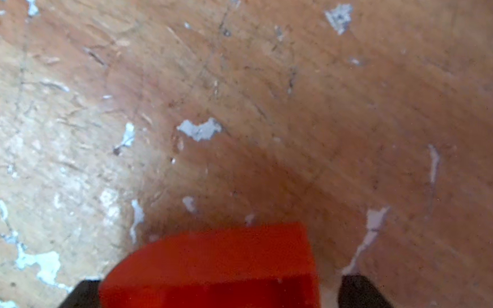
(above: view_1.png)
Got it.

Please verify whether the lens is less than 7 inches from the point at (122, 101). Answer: Yes
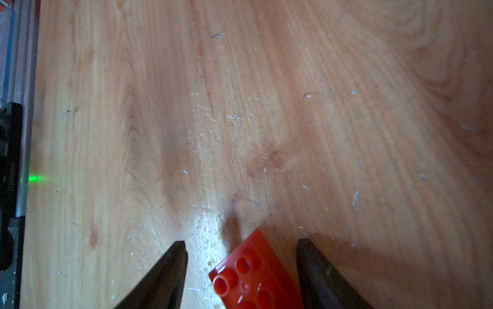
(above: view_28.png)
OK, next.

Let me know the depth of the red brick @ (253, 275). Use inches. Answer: 3 inches
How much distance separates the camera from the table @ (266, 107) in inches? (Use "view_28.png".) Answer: 5 inches
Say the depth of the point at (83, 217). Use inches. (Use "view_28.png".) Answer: 7 inches
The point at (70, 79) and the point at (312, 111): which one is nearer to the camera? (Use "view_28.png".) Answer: The point at (312, 111)
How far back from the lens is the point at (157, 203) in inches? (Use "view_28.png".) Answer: 6 inches
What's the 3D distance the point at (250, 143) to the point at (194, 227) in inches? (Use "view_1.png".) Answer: 1 inch
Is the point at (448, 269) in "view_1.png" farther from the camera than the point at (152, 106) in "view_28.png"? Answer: No
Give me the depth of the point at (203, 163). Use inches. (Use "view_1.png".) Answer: 4 inches
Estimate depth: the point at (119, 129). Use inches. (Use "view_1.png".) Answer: 4 inches
